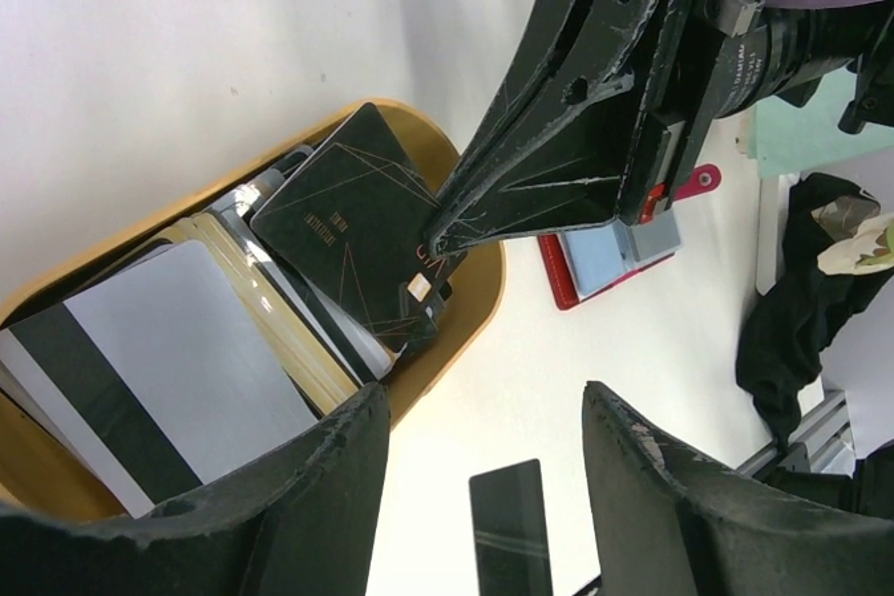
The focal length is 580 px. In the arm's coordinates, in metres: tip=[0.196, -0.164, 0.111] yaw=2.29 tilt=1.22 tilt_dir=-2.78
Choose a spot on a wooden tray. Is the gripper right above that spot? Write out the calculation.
Wooden tray: pixel (25, 467)
Where the gripper would land: (297, 407)
Offset right in the picture ~ -0.085 m
Offset up in the picture ~ -0.018 m
Picture right, in the arm's axes = (cos(yaw), sin(yaw)) = (cos(2.29), sin(2.29)) = (-0.659, 0.752)
Picture up, in the arm's axes = (-sin(yaw), cos(yaw)) = (-0.752, -0.659)
Move = offset right * picture right + offset up * picture up = -0.085 * (-0.659, 0.752) + (-0.018) * (-0.752, -0.659) = (0.070, -0.052) m
New position = tip + move = (0.196, -0.164) + (0.070, -0.052) = (0.266, -0.216) m
Distance to move = sqrt(0.070**2 + (-0.052)**2) = 0.087 m
Lined up (within 0.02 m)? 0.087 >= 0.02, so no
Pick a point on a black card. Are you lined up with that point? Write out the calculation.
Black card: pixel (339, 224)
Where the gripper would land: (297, 407)
Offset right in the picture ~ -0.007 m, after correcting for the viewing angle (in raw pixels, the point is right of the landing spot)
Offset up in the picture ~ 0.062 m
Picture right, in the arm's axes = (cos(yaw), sin(yaw)) = (cos(2.29), sin(2.29)) = (-0.659, 0.752)
Picture up, in the arm's axes = (-sin(yaw), cos(yaw)) = (-0.752, -0.659)
Move = offset right * picture right + offset up * picture up = -0.007 * (-0.659, 0.752) + 0.062 * (-0.752, -0.659) = (-0.042, -0.046) m
New position = tip + move = (0.196, -0.164) + (-0.042, -0.046) = (0.154, -0.210) m
Distance to move = sqrt((-0.042)**2 + (-0.046)**2) = 0.062 m
Lined up (within 0.02 m)? 0.062 >= 0.02, so no
